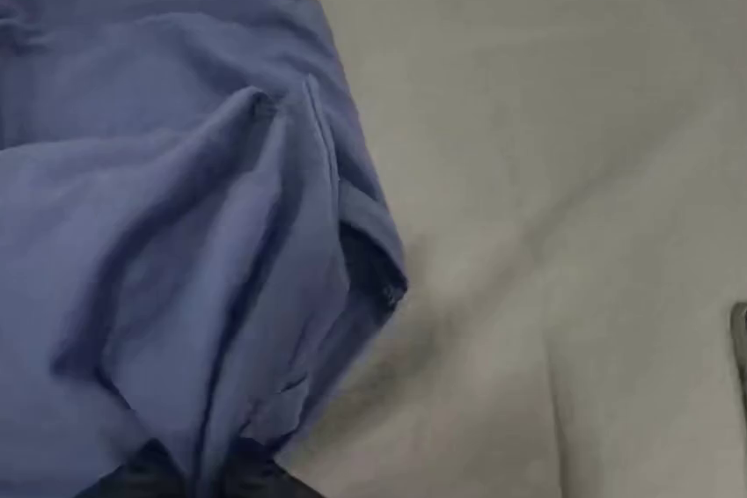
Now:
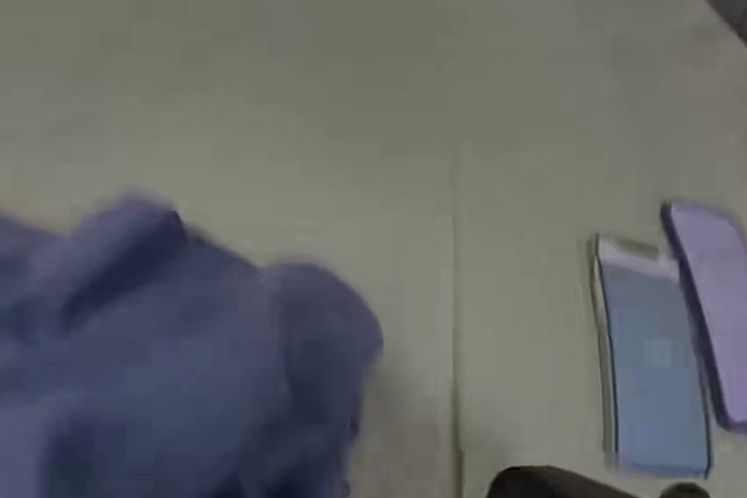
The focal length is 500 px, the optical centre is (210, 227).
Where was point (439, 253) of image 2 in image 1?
[534, 427]
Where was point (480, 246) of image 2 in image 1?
[597, 388]
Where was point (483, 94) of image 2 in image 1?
[533, 72]
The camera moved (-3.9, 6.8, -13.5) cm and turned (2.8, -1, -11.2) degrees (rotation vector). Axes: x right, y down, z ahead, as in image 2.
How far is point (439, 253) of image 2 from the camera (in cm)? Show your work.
In image 1: (534, 427)
Lens distortion: too large to triangulate
Depth ≈ 25.0 cm
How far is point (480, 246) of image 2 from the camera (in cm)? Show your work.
In image 1: (597, 388)
Lens distortion: too large to triangulate
Depth ≈ 25.1 cm
